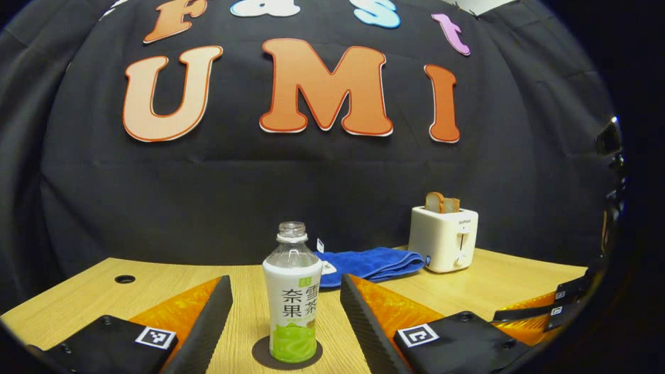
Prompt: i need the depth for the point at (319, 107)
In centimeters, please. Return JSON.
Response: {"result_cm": 53.7}

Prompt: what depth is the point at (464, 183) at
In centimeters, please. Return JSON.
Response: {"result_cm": 74.5}

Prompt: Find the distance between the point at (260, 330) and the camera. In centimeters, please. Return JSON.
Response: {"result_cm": 26.5}

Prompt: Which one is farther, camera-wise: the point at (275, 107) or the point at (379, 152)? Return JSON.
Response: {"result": "point at (379, 152)"}

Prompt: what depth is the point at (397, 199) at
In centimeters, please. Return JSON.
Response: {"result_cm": 64.7}

